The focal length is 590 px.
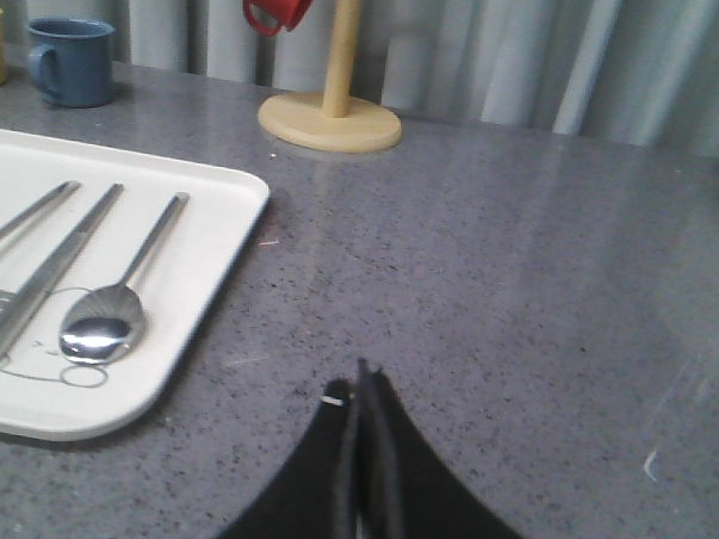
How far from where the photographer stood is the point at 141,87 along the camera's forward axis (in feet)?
2.07

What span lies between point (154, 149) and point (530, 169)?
0.36m

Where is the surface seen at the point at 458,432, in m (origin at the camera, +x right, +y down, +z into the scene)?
(0.046, 0.076, 0.276)

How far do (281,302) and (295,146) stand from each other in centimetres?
25.3

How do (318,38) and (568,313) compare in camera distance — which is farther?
(318,38)

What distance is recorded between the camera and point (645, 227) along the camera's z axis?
509 mm

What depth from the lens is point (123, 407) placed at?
25.7 cm

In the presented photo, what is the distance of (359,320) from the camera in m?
0.34

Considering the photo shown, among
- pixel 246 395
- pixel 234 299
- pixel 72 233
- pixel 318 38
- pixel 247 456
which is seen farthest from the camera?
pixel 318 38

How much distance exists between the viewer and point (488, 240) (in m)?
0.45

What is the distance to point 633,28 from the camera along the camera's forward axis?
65.0 cm

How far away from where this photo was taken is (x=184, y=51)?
2.303 ft

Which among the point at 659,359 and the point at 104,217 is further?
the point at 104,217

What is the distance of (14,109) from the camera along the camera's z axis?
53.0 cm

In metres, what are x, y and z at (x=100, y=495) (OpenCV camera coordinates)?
(-0.097, 0.085, 0.222)

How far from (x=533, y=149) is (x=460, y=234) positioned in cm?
24.4

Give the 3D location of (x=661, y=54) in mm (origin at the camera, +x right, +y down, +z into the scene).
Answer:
(334, -239, 660)

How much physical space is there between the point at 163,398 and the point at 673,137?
67.3cm

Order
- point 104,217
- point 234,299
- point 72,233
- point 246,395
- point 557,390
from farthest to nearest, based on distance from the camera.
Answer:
point 104,217
point 72,233
point 234,299
point 557,390
point 246,395

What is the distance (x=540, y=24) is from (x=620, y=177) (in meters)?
0.19

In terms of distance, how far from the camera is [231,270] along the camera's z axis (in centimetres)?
36.2

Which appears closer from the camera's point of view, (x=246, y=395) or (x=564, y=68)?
(x=246, y=395)

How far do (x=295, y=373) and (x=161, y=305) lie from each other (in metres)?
0.09
